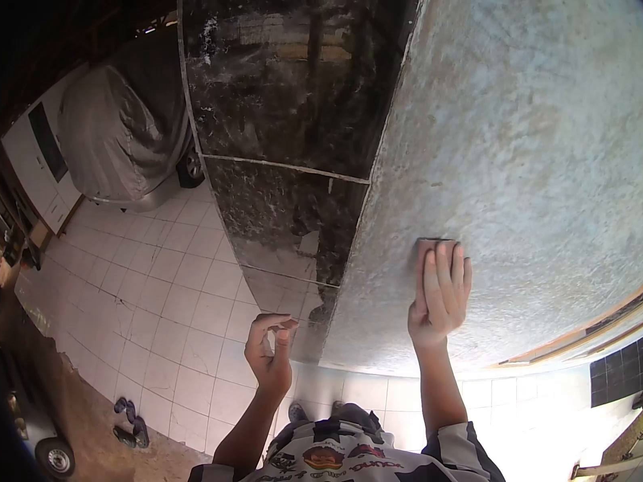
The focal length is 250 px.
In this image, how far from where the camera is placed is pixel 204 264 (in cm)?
196.7

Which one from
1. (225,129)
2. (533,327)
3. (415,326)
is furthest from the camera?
(533,327)

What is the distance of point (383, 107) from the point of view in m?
0.177

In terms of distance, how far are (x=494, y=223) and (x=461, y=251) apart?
0.058 meters

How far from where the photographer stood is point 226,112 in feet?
0.682

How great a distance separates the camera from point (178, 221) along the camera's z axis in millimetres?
2250

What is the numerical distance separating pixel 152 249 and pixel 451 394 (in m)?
2.581

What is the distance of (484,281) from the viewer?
34.9 cm

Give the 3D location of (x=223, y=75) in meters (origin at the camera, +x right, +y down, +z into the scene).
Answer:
(-0.093, -0.148, 0.173)

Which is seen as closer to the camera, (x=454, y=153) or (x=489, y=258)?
(x=454, y=153)

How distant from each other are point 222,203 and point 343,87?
22.8cm

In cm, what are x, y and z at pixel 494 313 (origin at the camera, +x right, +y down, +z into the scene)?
(38.6, 16.3, 43.8)

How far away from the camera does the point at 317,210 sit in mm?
296

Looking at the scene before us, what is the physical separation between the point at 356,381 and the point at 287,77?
1683 millimetres

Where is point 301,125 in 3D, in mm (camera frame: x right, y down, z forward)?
(-21, -105, 208)

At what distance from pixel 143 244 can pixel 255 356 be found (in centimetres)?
245.6

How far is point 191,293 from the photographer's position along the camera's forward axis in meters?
1.817

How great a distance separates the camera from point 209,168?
27.4cm

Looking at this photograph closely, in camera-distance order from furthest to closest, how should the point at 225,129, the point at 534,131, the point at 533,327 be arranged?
1. the point at 533,327
2. the point at 225,129
3. the point at 534,131

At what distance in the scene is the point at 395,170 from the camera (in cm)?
22.6

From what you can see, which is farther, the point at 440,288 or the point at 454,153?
the point at 440,288

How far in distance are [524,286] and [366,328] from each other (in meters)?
0.407
